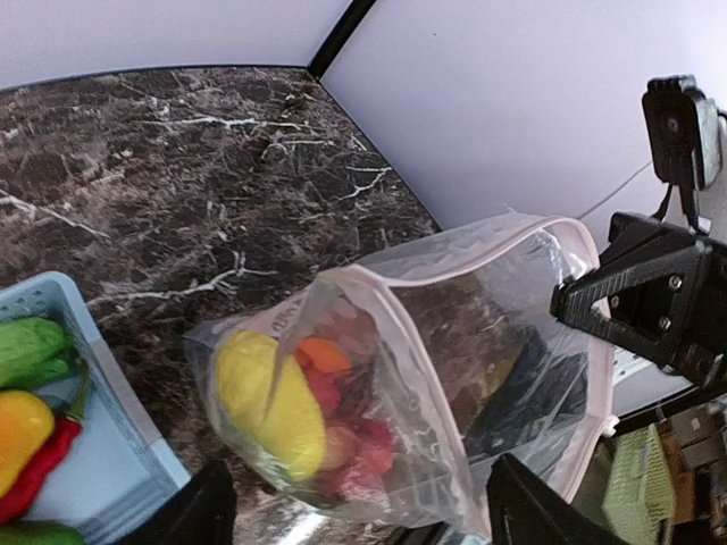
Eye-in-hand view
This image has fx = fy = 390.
Depth to the surface at (x=46, y=352), please.
A. 219 millimetres
B. 428 millimetres
A

The surface at (x=106, y=416) — depth?
A. 421 millimetres
B. 264 millimetres
B

I need to know which is nearer the camera, the surface at (x=77, y=248) or the surface at (x=453, y=450).
A. the surface at (x=77, y=248)
B. the surface at (x=453, y=450)
B

What depth does the camera see the surface at (x=628, y=35) at?
A. 231 millimetres
B. 428 millimetres
B

is the surface at (x=446, y=109) more distant from the lens than the surface at (x=660, y=160)
A. Yes
B. No
A

